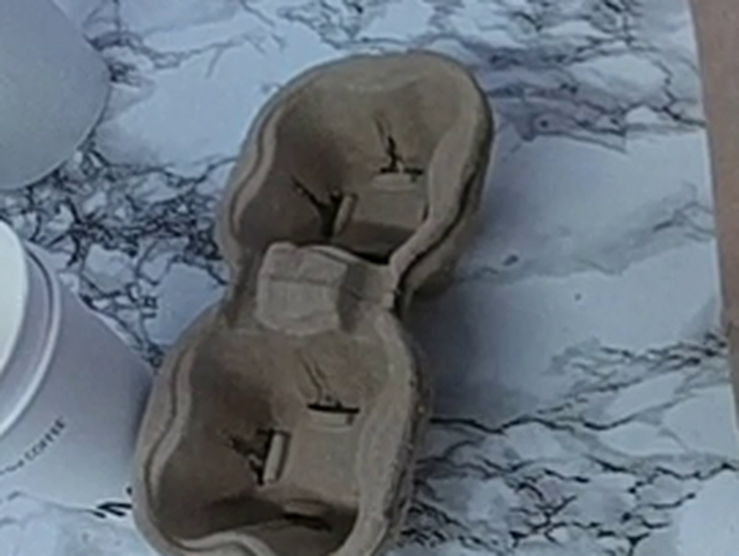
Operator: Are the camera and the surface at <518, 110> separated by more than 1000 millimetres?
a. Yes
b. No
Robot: b
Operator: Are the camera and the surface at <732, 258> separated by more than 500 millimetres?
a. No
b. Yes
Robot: a
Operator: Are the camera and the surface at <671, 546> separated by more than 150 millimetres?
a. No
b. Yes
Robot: b
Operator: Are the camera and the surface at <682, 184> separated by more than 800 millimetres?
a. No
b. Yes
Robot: a
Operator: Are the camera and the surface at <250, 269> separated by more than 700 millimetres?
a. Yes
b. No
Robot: b
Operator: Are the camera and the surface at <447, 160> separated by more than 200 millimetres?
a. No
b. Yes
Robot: b
